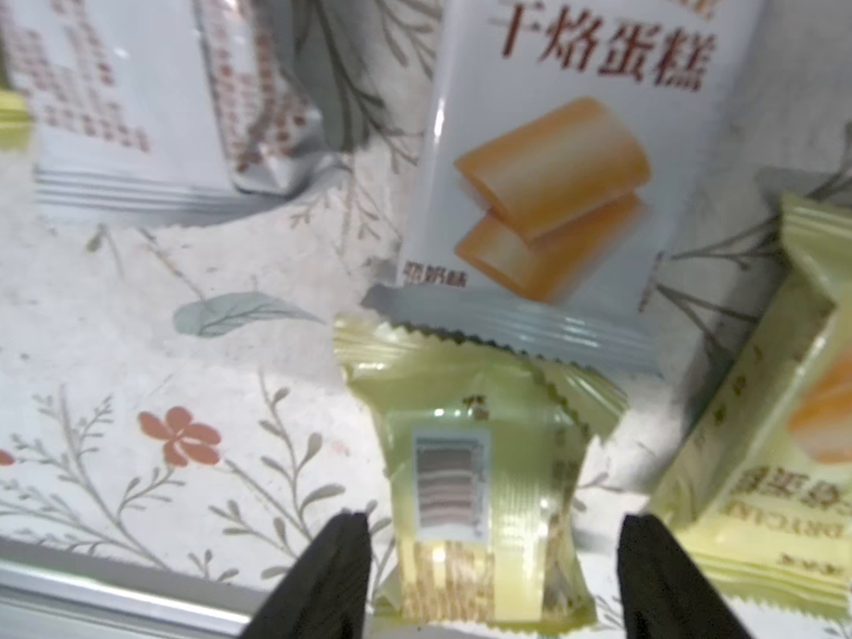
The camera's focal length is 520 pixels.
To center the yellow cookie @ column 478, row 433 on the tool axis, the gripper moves 0.4 centimetres left and 1.8 centimetres up.
